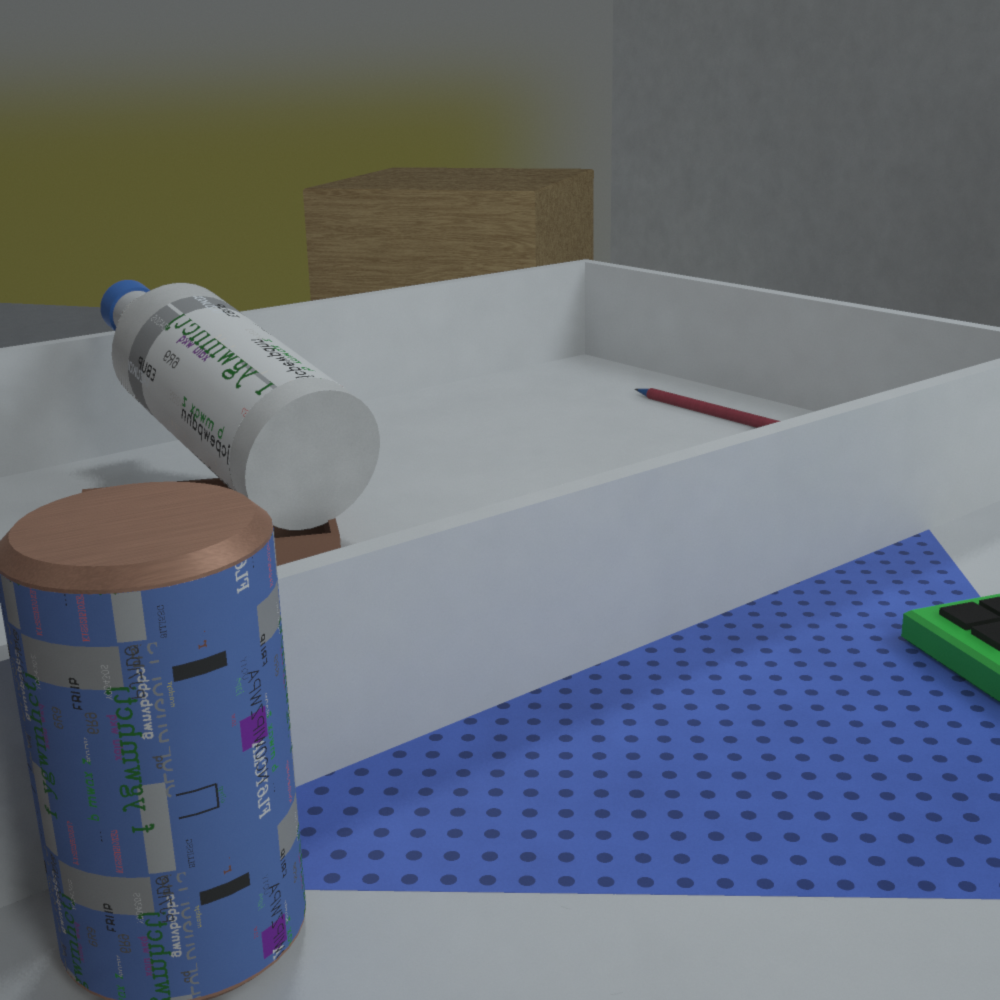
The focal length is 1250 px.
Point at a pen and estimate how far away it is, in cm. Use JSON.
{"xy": [707, 408], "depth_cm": 80.7}
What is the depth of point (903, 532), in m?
0.61
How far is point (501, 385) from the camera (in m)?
0.89
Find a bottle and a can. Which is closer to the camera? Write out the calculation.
Bottle: at (242, 401), depth ≈ 55.0 cm
Can: at (157, 735), depth ≈ 28.9 cm
Compare the depths: 28.9 < 55.0
Closer: can
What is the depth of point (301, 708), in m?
0.41
